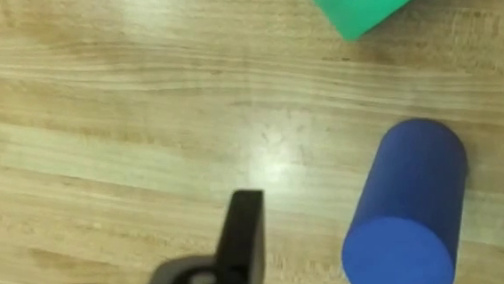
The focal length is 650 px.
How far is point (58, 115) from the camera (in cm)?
32.6
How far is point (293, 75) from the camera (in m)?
0.28
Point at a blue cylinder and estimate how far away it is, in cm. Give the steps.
Position in the image: (400, 243)
Endpoints: (356, 208), (459, 221)
Size in pixels = sqrt((459 - 356)^2 + (221 - 208)^2) = 104 px
Real size ≈ 3.6 cm
Depth = focal length * real size / size in pixels = 650 * 3.6 / 104 = 22.5 cm
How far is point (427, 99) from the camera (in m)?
0.27
